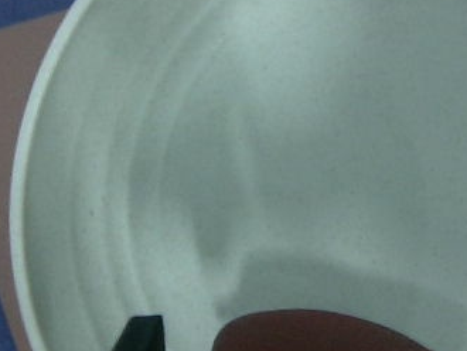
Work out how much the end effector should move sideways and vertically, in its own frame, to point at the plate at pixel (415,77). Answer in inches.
right by 0.7 in, then up by 2.4 in
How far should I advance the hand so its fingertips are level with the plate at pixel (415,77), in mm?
23 mm
